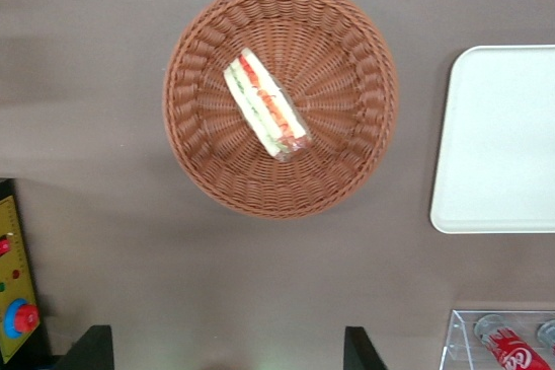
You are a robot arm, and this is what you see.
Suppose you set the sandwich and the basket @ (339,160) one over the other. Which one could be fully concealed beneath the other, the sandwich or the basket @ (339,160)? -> The sandwich.
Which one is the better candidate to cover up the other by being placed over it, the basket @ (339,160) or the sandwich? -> The basket.
